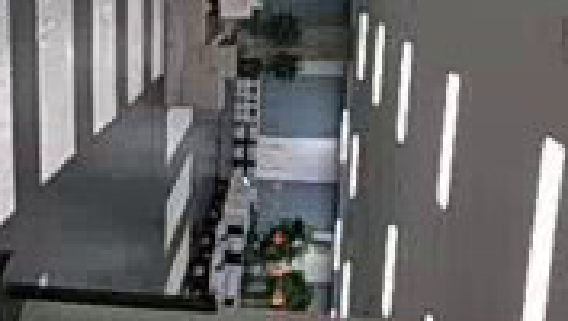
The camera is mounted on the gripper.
Query: Depth reading at the surface at (306, 59)?
Result: 1234 centimetres
Query: Depth reading at the surface at (280, 268)?
Result: 1118 centimetres
Query: Depth reading at the surface at (438, 197)?
Result: 691 centimetres
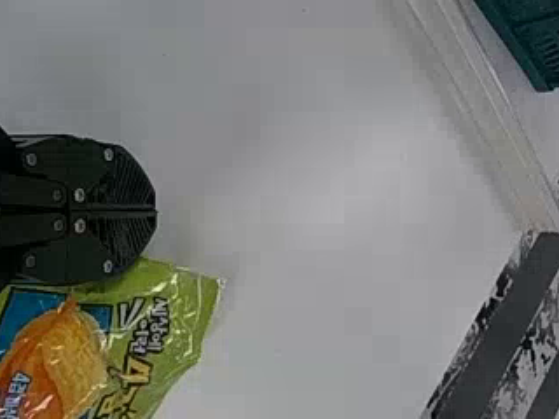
Query: Depth reading at the surface at (493, 377)?
Result: 187 centimetres
Query: Depth reading at the surface at (227, 93)?
Result: 23 centimetres
Query: Depth reading at the surface at (404, 336)?
Result: 34 centimetres
